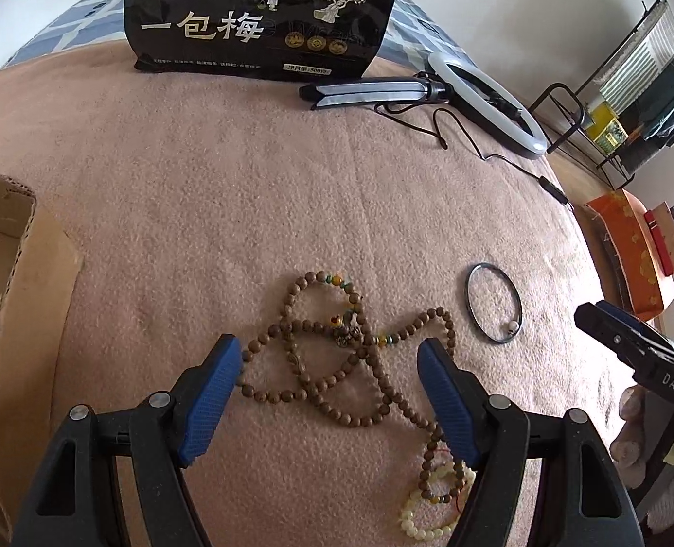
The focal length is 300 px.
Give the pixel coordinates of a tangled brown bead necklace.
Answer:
(326, 360)

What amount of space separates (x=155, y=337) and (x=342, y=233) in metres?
0.130

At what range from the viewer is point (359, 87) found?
0.242m

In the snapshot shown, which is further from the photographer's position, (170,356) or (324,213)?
(324,213)

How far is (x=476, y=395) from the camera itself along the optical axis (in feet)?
0.261

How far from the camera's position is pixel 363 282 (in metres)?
0.187

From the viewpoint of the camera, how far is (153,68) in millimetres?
198

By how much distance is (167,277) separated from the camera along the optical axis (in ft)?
0.480

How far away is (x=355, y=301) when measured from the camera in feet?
0.565

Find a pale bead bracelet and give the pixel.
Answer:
[428, 515]

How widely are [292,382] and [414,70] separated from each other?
429 millimetres

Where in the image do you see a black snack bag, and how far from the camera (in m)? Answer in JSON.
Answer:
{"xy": [257, 15], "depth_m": 0.174}

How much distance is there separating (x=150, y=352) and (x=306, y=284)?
0.094 meters

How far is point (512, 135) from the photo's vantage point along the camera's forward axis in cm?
33.3

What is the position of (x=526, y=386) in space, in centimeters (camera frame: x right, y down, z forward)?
(15.8, 9.5, 20.1)

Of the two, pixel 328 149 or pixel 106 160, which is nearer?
pixel 106 160

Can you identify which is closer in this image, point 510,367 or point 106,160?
point 106,160

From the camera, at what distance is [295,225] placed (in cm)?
18.6

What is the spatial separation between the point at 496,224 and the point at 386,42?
1.273 feet

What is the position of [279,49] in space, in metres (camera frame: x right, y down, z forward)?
(-0.049, -0.197, 0.207)
